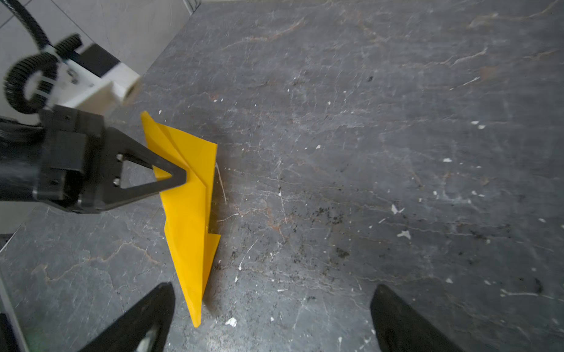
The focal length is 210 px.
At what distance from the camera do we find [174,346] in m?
0.221

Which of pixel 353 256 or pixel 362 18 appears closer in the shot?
pixel 353 256

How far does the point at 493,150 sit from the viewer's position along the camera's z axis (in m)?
0.219

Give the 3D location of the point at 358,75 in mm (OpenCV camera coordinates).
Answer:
(109, -136, 303)

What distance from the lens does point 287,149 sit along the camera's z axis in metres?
0.285

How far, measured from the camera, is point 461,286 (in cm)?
18.3

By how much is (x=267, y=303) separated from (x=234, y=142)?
210 mm

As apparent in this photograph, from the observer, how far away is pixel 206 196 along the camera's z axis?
9.89 inches

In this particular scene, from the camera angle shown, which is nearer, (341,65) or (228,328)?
(228,328)

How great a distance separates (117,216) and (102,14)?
1.488 feet

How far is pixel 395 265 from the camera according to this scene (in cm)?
20.0

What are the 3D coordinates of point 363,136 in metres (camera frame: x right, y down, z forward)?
(0.101, -0.047, 0.263)

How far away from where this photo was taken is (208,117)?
35.6 cm

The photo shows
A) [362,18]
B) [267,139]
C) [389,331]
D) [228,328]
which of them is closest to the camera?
[389,331]

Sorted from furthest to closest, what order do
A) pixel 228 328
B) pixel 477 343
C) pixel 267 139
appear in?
pixel 267 139 → pixel 228 328 → pixel 477 343

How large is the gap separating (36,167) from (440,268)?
0.334 m

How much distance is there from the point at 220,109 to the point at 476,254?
0.370m

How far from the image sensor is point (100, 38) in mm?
456

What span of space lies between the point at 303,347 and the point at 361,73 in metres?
0.325

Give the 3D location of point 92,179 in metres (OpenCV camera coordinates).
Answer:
(-0.156, 0.003, 0.161)

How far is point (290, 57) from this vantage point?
0.361 meters

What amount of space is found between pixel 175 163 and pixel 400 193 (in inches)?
9.99

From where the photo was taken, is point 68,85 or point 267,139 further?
point 267,139
